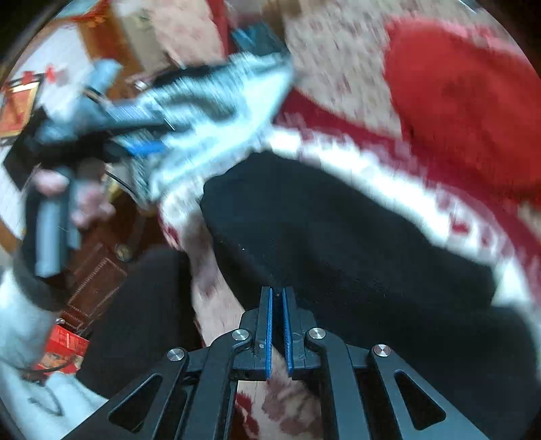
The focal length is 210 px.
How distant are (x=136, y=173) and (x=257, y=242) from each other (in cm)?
39.6

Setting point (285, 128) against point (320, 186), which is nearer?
point (320, 186)

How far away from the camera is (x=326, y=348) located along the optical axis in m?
0.064

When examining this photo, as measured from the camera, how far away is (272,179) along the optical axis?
205mm

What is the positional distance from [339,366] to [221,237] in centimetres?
13.5

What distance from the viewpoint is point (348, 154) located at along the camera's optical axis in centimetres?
24.7

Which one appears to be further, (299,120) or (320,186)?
(299,120)

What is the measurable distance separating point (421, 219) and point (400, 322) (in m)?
0.109

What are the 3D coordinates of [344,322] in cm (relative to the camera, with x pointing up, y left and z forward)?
(-4.8, -4.2, 11.0)

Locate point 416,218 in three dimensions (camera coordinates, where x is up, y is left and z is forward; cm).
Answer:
(2.0, -13.3, 15.8)

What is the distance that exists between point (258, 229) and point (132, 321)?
0.653 ft

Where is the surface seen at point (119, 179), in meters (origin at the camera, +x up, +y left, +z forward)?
(0.160, 0.404, 0.429)

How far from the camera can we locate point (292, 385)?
0.123 metres

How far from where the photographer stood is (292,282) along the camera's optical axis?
0.134 metres

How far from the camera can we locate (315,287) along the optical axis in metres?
0.127

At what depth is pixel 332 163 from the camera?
24.0cm

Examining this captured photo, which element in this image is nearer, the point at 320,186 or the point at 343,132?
the point at 320,186

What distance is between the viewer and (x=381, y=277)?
11.4cm

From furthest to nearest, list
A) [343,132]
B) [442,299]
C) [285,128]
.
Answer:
[285,128]
[343,132]
[442,299]

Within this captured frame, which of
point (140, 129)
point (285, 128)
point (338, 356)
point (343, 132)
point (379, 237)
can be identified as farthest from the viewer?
point (285, 128)

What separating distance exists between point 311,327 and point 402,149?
0.884 ft

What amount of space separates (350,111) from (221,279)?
1.698ft

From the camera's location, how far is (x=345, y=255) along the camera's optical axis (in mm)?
132
